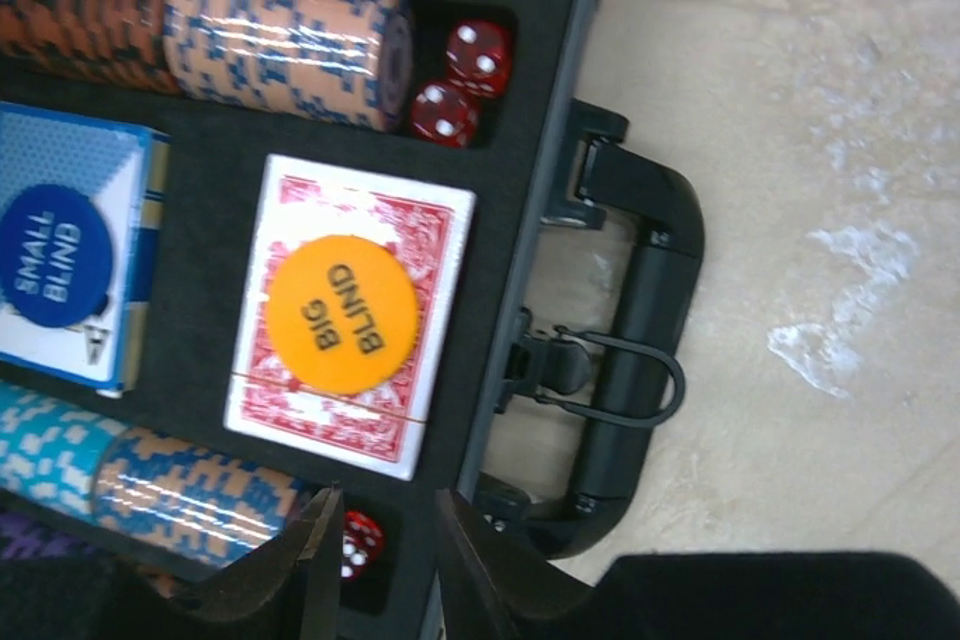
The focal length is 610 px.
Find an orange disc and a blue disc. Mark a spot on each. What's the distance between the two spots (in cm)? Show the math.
Orange disc: pixel (340, 312), depth ≈ 18.7 cm
Blue disc: pixel (54, 256), depth ≈ 20.7 cm
Gap in the image plane ≈ 10.2 cm
Depth gap = 20.7 − 18.7 = 2.0 cm
Straight-line distance = √(gap in the image plane² + depth gap²) = √(10.2² + 2.0²) = 10.4 cm
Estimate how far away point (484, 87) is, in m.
0.19
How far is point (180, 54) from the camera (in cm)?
18.5
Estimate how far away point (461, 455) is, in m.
0.19
